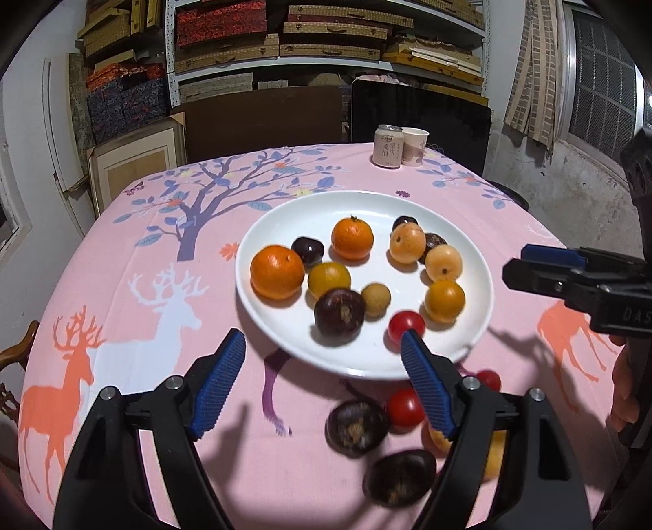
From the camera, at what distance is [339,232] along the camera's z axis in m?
0.252

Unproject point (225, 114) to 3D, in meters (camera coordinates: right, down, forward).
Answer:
(-0.489, -0.774, 1.021)

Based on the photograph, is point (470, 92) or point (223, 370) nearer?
point (223, 370)

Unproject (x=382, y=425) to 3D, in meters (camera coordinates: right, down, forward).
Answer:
(0.039, 0.100, 0.135)

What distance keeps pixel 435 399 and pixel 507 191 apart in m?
1.717

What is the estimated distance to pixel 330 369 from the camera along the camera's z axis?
14.8 cm

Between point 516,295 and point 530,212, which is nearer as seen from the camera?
point 516,295

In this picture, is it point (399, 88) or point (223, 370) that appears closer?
point (223, 370)

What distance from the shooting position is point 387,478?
104 mm

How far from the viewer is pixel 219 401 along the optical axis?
8.1cm

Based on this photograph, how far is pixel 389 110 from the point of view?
3.600 ft

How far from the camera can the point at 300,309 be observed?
21.9 cm

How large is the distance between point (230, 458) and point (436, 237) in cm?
29.0

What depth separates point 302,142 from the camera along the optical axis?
3.958 ft

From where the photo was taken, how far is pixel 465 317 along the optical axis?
0.203 meters

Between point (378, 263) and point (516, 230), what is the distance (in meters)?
0.294

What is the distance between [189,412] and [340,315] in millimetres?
132

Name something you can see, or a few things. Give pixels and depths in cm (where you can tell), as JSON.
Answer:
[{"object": "paper cup", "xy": [415, 146], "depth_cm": 48.9}, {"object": "pink deer-print tablecloth", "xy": [122, 310], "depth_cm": 20.6}, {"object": "drink can", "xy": [388, 147], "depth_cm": 47.3}, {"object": "cherry tomato", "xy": [406, 324]}, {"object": "longan", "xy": [376, 300], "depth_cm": 20.1}, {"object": "white plate", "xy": [285, 343], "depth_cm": 16.0}]
